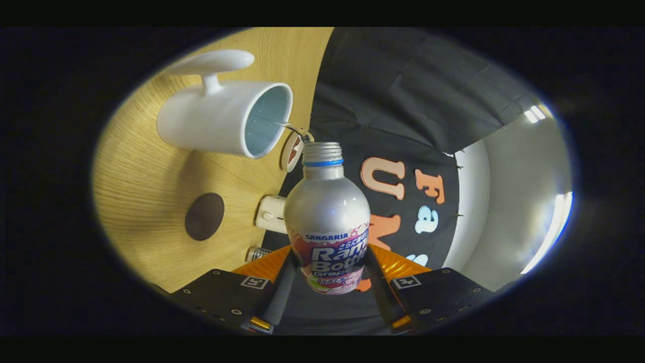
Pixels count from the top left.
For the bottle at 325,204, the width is 5.8 centimeters.
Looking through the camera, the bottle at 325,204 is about 9.7 centimeters away.
